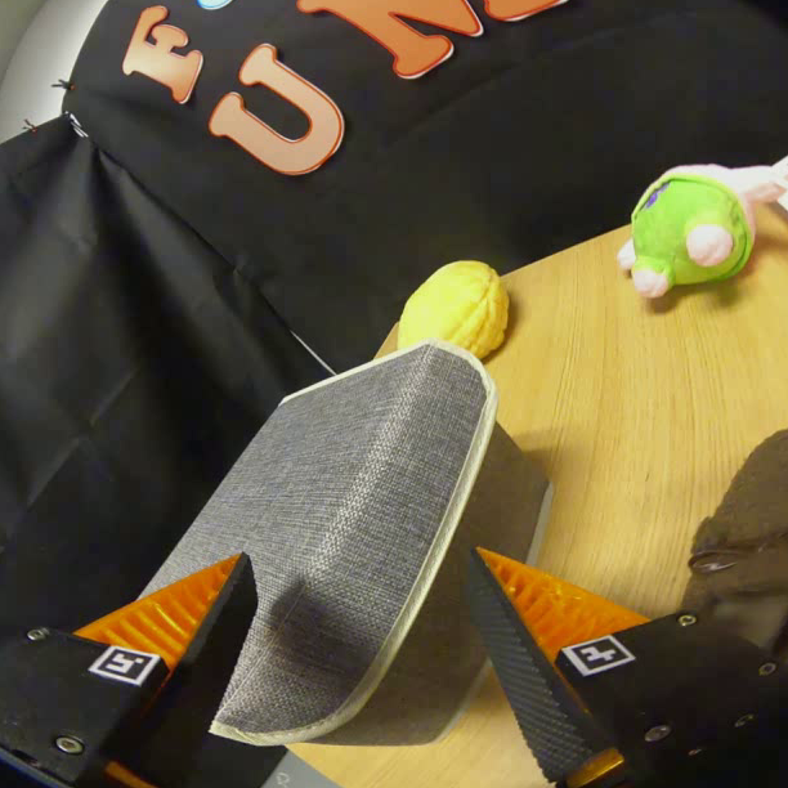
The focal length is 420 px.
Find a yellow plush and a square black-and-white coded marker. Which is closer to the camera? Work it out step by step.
Yellow plush: at (457, 301), depth ≈ 49.5 cm
Square black-and-white coded marker: at (583, 656), depth ≈ 6.4 cm
Comparison: 6.4 < 49.5
Answer: square black-and-white coded marker
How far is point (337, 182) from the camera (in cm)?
75.7
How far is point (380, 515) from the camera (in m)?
0.165
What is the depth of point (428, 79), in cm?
49.9
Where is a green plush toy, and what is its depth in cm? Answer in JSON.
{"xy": [686, 247], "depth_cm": 25.1}
